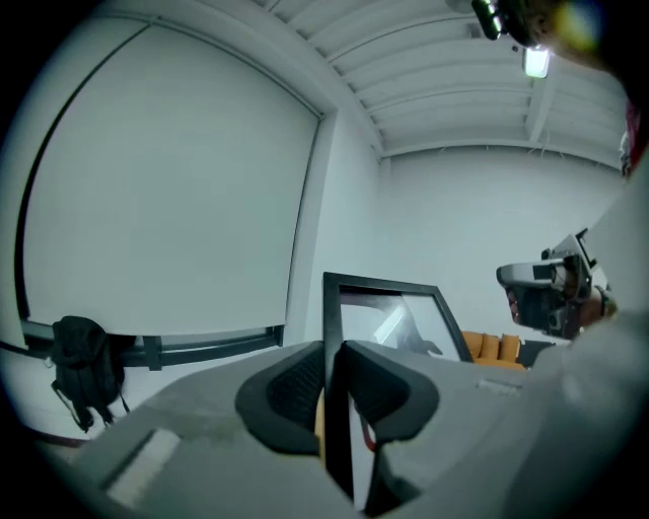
Tell me the distance between the camera and the surface at [430, 167]. No need to be exact.
Answer:
Depth: 1.5 meters.
What is the distance between the camera and the surface at [358, 222]? No need to be exact.
Answer:
That's 1.5 meters.
Quick one: depth of the surface at [379, 146]? No need to be exact.
Answer:
Roughly 1.6 meters from the viewpoint.
Estimate how far from the lens the surface at [211, 262] is. No need to be exact.
Answer:
Its depth is about 0.7 meters.
How far is the surface at [325, 153] from where the picture was taken? No need to be exact.
Answer:
It's 1.1 meters away.
Camera-to-surface at [301, 232] range? No need to be exact.
Answer:
Somewhere near 1.1 meters.
Say whether the surface at [369, 215] is located less than 2.3 meters from the camera that shot this. Return a boolean.
Answer:
True
I want to know how far the surface at [211, 262] is from the surface at [430, 167]. No need to be exact.
Answer:
My estimate is 2.3 meters.
